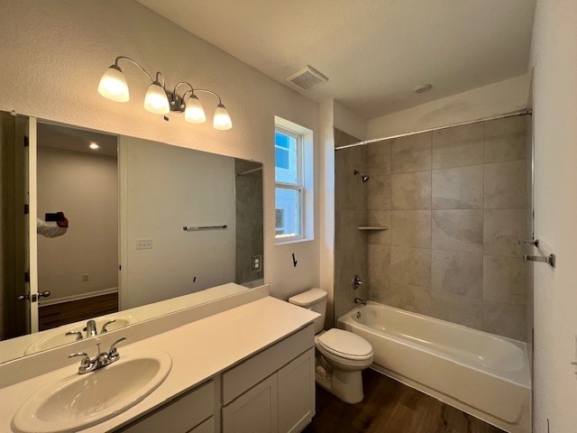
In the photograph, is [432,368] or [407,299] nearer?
[432,368]

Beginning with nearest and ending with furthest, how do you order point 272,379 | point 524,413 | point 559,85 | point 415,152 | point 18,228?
point 559,85
point 18,228
point 272,379
point 524,413
point 415,152

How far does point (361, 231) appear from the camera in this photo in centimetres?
273

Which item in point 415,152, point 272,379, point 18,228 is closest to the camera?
point 18,228

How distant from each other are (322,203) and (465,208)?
4.43ft

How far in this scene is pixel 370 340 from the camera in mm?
2129

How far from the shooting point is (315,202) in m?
2.35

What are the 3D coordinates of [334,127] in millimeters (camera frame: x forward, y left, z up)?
(2326, -470, 899)

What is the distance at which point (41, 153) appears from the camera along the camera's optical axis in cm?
101

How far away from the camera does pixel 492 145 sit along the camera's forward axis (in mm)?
2055

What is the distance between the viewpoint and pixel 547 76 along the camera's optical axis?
93 cm

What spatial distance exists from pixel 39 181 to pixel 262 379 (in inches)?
54.3

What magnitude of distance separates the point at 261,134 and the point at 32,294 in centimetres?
158

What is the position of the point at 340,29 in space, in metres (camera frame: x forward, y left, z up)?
(1.44, -0.32, 1.17)

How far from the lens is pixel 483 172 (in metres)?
2.09

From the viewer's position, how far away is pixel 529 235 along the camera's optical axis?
173cm

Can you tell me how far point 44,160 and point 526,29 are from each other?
8.96 ft

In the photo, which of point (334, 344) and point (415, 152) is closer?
point (334, 344)

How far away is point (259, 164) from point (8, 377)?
1.64 meters

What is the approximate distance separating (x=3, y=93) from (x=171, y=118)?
2.13 feet

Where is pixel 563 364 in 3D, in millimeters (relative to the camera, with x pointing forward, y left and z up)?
(663, -794, -428)

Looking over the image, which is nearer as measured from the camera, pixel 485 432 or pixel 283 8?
pixel 283 8

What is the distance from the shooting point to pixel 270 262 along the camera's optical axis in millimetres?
1924
